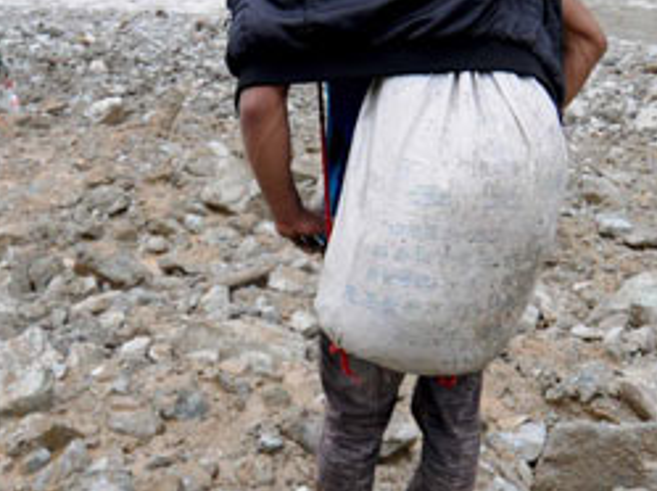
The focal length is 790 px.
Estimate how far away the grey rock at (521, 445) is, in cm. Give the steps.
Edge pixels: (488, 442), (545, 442)
Physical span ≈ 16.9 cm
Span in pixels = 545 - 488 = 57 px
Depth = focal length · physical span / span in pixels = 790 · 16.9 / 57 = 234.2 cm
